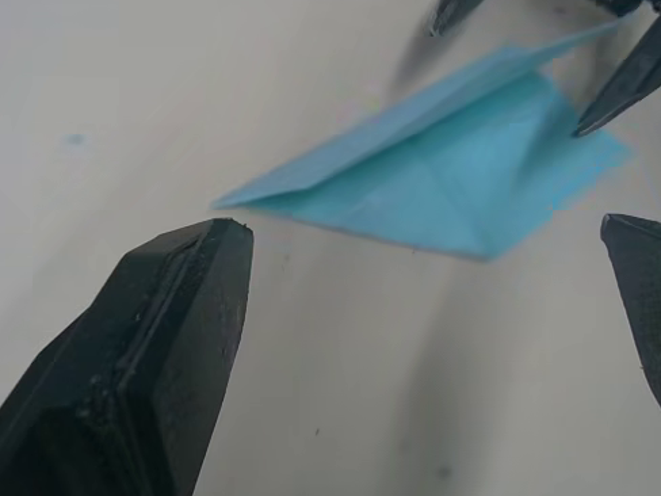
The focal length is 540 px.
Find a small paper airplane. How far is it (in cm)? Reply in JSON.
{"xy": [446, 156], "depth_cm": 20.9}
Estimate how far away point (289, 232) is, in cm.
19.2
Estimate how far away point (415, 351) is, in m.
0.17
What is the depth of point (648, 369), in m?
0.09
